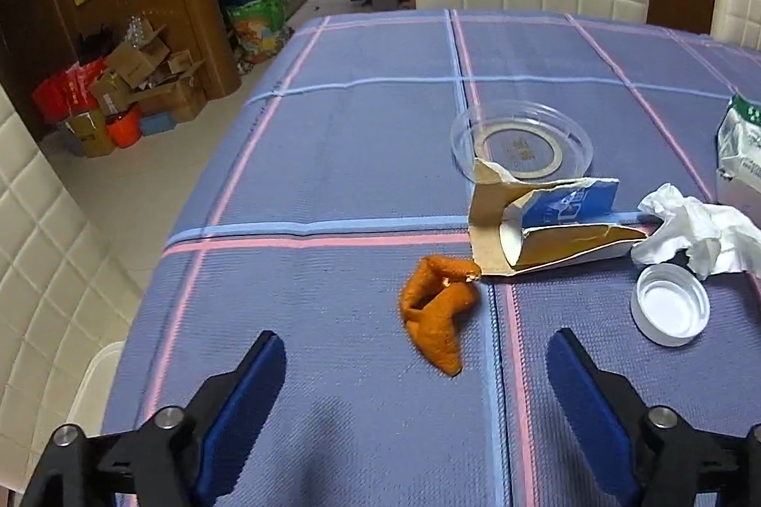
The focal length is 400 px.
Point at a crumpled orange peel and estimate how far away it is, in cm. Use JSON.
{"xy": [436, 313], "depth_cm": 15.2}
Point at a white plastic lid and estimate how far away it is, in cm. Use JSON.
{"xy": [670, 305], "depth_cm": 15.4}
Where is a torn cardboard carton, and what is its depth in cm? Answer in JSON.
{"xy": [548, 226], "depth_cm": 17.5}
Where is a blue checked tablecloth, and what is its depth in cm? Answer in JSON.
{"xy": [352, 131], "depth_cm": 26.3}
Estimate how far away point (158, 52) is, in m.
1.607
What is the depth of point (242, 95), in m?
1.947
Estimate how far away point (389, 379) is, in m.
0.150
